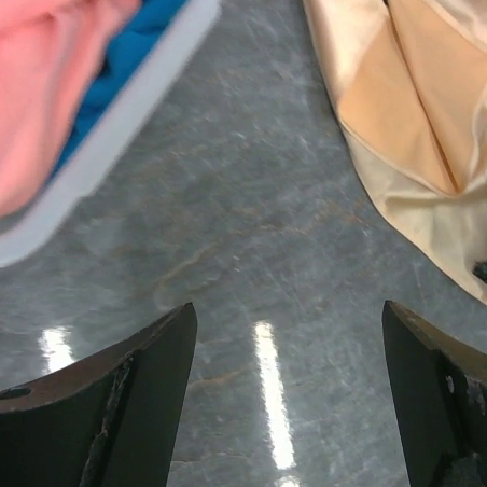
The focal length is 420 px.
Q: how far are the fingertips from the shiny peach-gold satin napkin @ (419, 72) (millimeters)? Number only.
355
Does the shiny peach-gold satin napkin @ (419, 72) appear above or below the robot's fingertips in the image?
above
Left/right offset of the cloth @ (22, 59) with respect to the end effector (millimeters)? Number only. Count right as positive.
-145
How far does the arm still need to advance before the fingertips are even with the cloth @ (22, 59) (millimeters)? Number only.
149
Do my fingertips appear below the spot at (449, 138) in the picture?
yes
